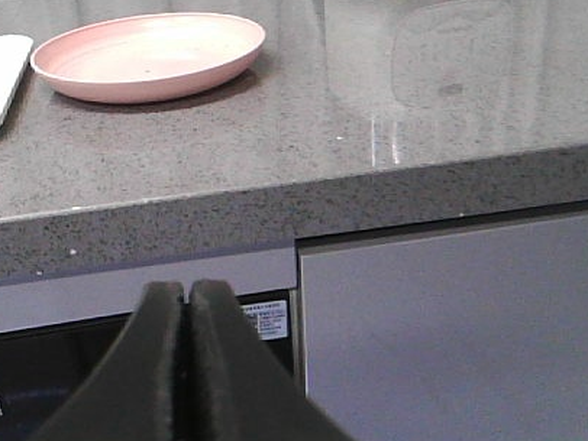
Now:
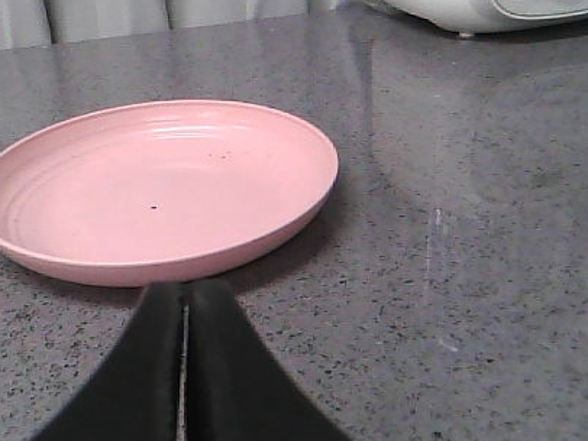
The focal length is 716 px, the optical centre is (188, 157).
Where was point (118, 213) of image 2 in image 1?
[124, 74]
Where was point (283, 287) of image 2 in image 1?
[223, 102]
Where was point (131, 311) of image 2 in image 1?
[131, 114]
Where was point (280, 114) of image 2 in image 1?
[234, 18]
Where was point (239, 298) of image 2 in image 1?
[197, 107]
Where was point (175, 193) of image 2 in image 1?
[162, 64]
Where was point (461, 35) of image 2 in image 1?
out of view
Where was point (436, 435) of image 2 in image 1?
[291, 146]
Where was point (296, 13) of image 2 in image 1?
out of view
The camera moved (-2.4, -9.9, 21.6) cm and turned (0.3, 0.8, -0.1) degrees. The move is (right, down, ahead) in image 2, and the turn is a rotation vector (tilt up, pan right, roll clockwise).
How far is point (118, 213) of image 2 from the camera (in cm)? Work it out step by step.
In image 1: (124, 74)
Lens distortion: small
Corrected for the turn = (124, 74) rotated by (-0.3, -0.8, 0.1) degrees = (114, 78)
Shift in y = 78 − 213 = -135 px
Pixels from centre = 78 − 157 = -79 px
Depth = (focal length × move down − pixels from centre × move ahead) ÷ shift = (716 × (-9.9) − (-79) × 21.6) ÷ (-135) = (-7088.4 − (-1706.4)) ÷ (-135) = -5382 ÷ (-135) = 39.9 cm
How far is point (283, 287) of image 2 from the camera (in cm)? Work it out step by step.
In image 1: (223, 102)
Lens distortion: small
Corrected for the turn = (223, 102) rotated by (-0.3, -0.8, 0.1) degrees = (213, 106)
Shift in y = 106 − 287 = -181 px
Pixels from centre = 106 − 157 = -51 px
Depth = (focal length × move down − pixels from centre × move ahead) ÷ shift = (716 × (-9.9) − (-51) × 21.6) ÷ (-181) = (-7088.4 − (-1101.6)) ÷ (-181) = -5986.8 ÷ (-181) = 33.1 cm
